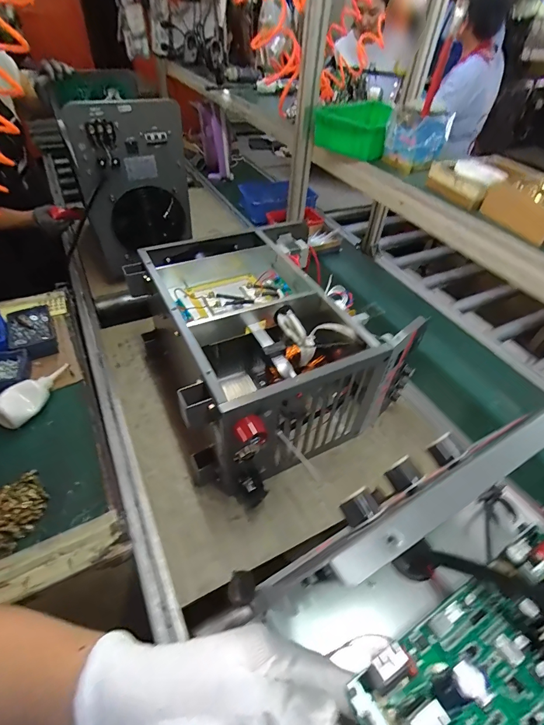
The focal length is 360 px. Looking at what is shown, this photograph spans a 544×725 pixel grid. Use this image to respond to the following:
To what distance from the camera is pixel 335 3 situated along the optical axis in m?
1.655

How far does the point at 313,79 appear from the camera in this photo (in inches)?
35.52

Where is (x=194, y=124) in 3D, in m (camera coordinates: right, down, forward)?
(-0.496, -1.517, 2.289)

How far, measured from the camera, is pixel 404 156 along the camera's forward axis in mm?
791

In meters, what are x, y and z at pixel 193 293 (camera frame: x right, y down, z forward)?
(-0.166, -0.145, 0.761)

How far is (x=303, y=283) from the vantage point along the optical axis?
32.52 inches

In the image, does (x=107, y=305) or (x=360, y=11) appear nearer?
(x=107, y=305)

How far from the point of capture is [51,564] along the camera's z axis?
0.563m

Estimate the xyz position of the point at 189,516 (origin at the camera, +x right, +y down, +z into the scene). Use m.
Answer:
(-0.144, 0.271, 0.634)

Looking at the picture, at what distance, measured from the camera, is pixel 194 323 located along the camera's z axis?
612mm

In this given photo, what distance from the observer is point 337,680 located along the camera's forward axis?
0.224 metres

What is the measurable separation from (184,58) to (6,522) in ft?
7.744

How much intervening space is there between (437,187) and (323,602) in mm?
716

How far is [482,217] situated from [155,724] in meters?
0.787

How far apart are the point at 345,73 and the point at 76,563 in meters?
2.321

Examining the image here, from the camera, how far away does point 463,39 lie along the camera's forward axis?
1559 mm

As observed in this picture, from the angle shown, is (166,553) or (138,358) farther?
(138,358)

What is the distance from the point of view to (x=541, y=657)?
22.3 cm

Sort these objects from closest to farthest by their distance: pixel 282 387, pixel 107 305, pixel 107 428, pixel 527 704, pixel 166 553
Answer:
pixel 527 704 < pixel 282 387 < pixel 166 553 < pixel 107 428 < pixel 107 305

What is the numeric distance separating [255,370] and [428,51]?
102.0cm

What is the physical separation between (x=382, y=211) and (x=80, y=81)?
45.17 inches

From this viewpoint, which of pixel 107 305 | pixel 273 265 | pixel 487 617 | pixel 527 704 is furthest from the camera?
pixel 107 305

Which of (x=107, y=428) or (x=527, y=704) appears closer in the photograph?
(x=527, y=704)
